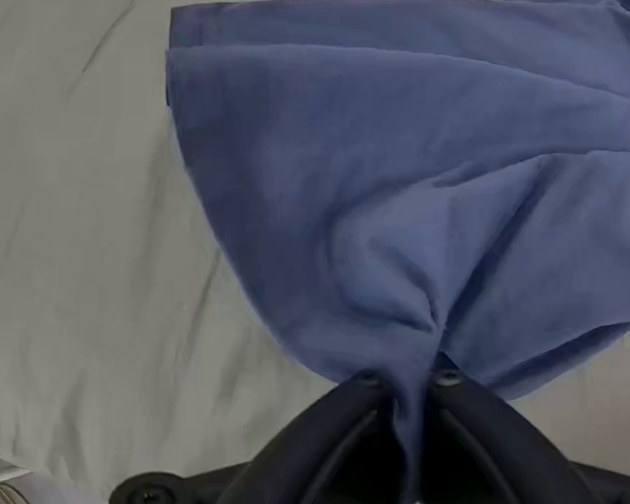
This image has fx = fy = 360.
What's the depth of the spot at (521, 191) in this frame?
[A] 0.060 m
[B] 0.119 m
[B]
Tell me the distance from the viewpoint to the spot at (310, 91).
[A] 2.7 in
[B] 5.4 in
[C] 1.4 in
[B]
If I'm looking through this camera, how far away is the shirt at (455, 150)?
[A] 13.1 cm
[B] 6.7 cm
[A]
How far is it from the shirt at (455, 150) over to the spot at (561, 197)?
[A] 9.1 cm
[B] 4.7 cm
[B]
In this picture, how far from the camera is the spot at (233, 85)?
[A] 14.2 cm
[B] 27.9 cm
[A]
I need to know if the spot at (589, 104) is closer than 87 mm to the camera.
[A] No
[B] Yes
[A]
